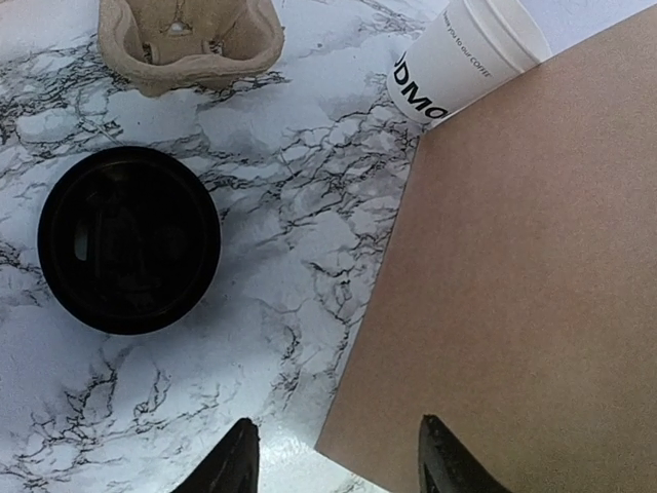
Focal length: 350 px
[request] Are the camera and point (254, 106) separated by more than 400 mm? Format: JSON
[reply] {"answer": false}
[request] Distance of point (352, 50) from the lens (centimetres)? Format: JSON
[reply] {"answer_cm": 26.9}
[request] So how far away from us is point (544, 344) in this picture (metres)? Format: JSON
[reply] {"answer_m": 0.112}
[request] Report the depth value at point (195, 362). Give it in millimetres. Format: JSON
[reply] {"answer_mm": 163}
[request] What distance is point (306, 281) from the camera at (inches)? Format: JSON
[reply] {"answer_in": 8.0}
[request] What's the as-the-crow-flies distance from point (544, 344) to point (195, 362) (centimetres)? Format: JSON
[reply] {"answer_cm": 16.1}
